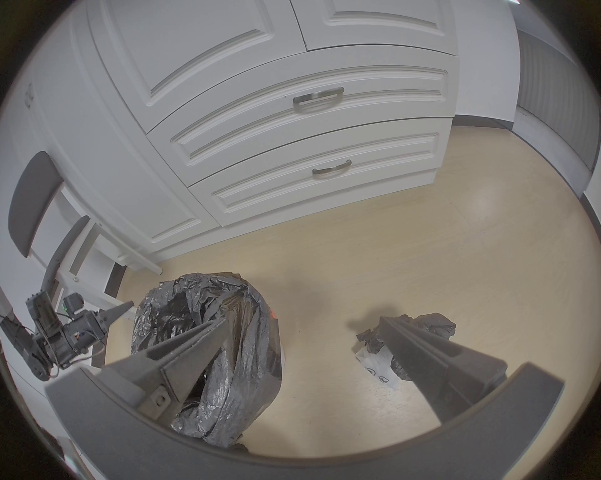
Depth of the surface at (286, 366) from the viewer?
Around 32.3 cm
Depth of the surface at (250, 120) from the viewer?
Around 29.2 cm
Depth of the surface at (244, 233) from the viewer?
Around 59.6 cm
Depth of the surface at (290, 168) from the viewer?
Around 40.5 cm
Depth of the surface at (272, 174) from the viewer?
Around 41.2 cm
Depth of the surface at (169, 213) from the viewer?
Around 45.0 cm
